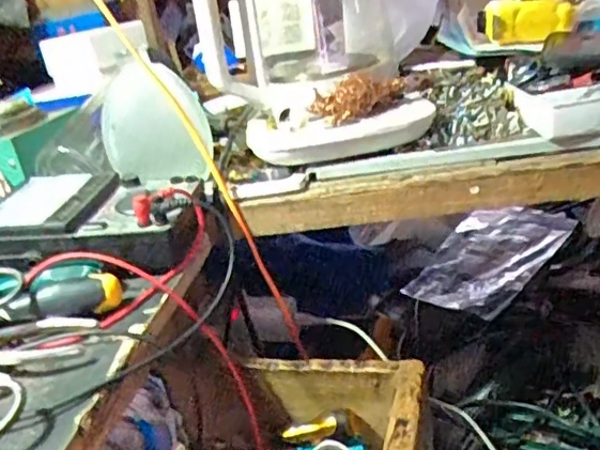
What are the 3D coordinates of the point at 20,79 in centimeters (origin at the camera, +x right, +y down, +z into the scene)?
(-40.1, -20.9, 88.7)

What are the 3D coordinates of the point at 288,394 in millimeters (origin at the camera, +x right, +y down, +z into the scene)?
(-9, 129, 468)

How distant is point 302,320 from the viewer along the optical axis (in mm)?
595

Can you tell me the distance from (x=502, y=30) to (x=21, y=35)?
0.657 m

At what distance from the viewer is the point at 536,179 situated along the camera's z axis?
0.485m

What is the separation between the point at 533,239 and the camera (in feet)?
2.780

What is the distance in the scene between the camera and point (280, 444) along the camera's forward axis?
18.44 inches

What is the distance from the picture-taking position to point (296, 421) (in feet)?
1.545

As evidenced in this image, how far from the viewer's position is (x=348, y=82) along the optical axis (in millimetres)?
538

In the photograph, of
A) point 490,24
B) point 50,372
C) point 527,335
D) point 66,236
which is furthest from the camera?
point 527,335

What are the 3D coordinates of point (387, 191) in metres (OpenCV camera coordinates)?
(0.071, -0.027, 0.509)

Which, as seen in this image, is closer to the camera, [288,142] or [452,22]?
[288,142]

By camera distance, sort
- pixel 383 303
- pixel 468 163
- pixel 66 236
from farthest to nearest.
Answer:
pixel 383 303 > pixel 468 163 > pixel 66 236

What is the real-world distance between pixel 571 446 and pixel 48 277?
1.959 feet

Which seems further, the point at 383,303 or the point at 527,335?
the point at 383,303

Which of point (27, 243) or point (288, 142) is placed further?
point (288, 142)

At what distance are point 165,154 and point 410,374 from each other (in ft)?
0.961

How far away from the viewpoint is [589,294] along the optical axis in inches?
30.05

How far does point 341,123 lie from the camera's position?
546 millimetres

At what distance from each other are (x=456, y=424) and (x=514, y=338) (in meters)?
0.141

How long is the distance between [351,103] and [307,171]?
0.069 meters

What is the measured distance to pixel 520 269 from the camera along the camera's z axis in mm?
812

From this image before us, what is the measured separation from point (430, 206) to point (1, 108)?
1.340 ft
